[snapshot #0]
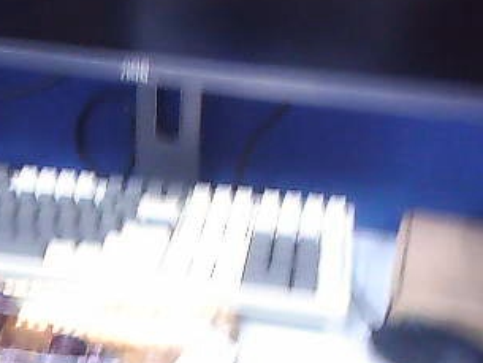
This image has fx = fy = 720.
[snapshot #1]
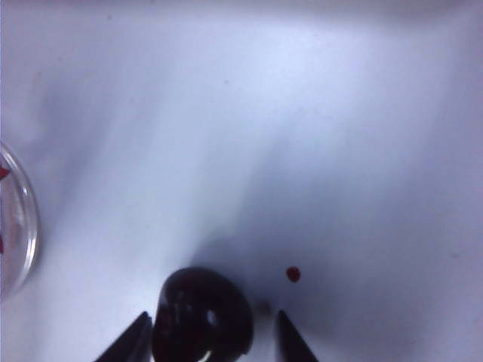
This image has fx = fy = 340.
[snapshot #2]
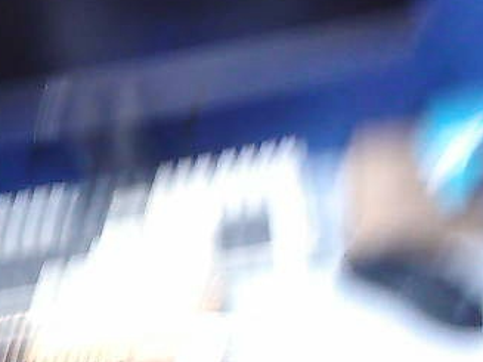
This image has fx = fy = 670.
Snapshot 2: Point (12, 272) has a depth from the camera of 60.1 centimeters.
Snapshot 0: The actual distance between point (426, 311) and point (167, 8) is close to 30.6 centimeters.
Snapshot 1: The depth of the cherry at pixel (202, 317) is 9.1 centimeters.
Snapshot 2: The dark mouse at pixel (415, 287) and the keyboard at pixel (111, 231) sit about 28.0 centimeters from each other.
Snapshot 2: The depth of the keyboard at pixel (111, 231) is 61.5 centimeters.
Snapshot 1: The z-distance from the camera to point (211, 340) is 9.1 centimeters.
